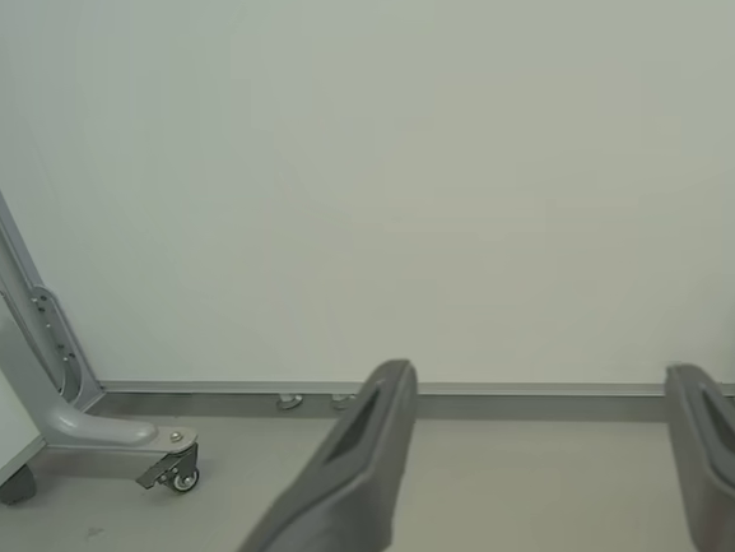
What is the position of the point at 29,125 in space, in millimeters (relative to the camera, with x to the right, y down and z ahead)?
(-376, -169, 825)

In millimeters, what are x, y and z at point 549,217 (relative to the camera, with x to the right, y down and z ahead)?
(200, -66, 677)

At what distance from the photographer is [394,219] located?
73.8 centimetres

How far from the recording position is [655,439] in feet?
2.386

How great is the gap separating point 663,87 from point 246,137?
448 mm

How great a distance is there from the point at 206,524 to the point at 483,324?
40.4 centimetres

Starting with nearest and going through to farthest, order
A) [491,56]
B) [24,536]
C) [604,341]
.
[491,56] → [604,341] → [24,536]

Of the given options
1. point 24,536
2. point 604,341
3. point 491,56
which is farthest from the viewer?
point 24,536

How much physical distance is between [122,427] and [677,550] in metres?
0.679

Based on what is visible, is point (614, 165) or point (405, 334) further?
point (405, 334)

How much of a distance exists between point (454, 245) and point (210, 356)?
1.265 ft

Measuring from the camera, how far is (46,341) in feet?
3.103

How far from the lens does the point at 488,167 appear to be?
0.675m

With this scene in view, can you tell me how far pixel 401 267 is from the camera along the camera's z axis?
0.762m

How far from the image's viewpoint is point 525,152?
65.5cm

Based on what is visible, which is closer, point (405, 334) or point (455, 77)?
point (455, 77)

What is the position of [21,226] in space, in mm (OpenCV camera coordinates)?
(-423, -59, 898)

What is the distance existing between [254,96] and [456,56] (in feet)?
0.736

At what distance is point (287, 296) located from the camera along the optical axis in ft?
2.723

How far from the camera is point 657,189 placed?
624mm

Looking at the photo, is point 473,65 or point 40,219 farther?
point 40,219

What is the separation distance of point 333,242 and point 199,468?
359mm

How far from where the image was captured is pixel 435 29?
25.02 inches
